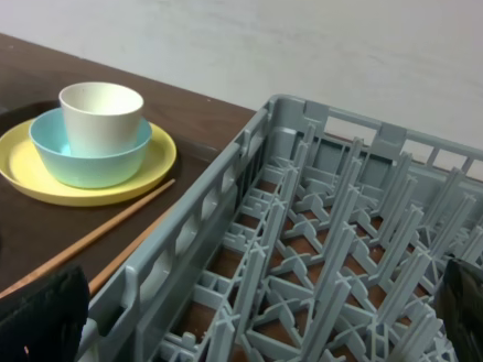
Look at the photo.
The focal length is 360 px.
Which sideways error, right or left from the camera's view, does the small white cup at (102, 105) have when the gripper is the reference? Left
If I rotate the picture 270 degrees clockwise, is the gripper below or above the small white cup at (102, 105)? Above
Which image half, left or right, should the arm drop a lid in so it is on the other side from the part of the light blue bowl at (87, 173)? Right
